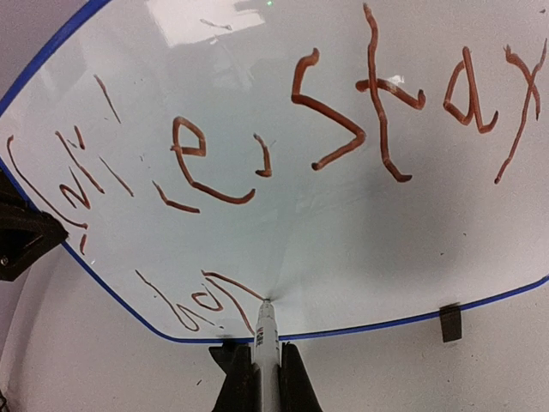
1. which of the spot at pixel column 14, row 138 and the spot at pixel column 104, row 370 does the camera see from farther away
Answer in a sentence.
Comparing how far the spot at pixel column 14, row 138 and the spot at pixel column 104, row 370 are from the camera, the farther is the spot at pixel column 104, row 370.
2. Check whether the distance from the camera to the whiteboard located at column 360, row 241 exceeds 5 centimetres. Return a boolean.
True
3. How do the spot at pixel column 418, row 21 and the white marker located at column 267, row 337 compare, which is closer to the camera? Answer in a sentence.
For the spot at pixel column 418, row 21 versus the white marker located at column 267, row 337, closer to the camera is the spot at pixel column 418, row 21.
